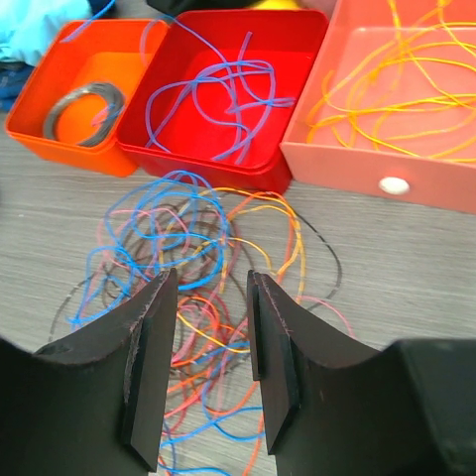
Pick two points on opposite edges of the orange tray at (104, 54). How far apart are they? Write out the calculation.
Real size ≈ 19.7 cm
Edge pixels: (66, 164), (99, 20)
Size in the image = √((99 - 66)² + (164 - 20)²) = 148 px
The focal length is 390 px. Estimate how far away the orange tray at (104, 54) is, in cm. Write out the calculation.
Distance = focal length × real size / size in the image = 390 × 19.7 / 148 = 51.9 cm
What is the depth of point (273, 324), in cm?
9.6
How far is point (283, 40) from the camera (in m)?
0.426
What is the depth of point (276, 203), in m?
0.376
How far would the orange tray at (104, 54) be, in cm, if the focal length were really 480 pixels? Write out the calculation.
Distance = focal length × real size / size in the image = 480 × 19.7 / 148 = 63.9 cm
